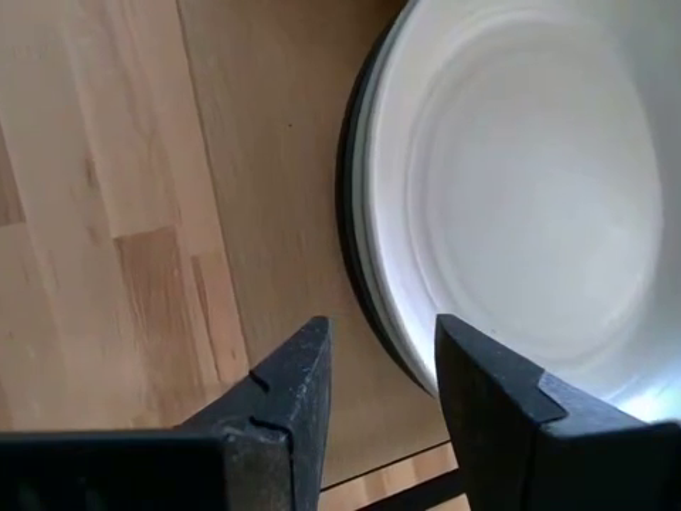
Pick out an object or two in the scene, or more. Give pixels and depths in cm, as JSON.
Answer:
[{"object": "white plate", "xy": [563, 199], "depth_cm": 19.4}]

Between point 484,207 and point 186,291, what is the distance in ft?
0.70

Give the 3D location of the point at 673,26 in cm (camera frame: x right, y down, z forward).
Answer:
(14.1, -9.7, 19.4)

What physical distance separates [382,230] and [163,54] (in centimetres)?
23.8

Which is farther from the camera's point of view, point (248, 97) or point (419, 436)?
point (419, 436)

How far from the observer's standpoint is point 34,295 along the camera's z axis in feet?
0.92

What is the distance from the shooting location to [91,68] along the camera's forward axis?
28.5cm

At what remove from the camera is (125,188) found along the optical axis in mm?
295

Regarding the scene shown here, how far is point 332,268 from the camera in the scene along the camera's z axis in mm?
189

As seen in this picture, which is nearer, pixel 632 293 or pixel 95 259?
pixel 632 293

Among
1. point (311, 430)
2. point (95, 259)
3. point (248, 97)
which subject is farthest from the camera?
point (95, 259)

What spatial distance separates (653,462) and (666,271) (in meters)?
0.21

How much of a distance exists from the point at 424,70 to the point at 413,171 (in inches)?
1.33

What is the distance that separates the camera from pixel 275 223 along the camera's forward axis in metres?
0.18

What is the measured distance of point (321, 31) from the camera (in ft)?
0.60

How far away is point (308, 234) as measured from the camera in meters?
0.18

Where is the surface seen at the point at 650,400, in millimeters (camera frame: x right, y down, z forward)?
(130, 61, 191)

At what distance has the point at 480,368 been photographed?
0.256ft
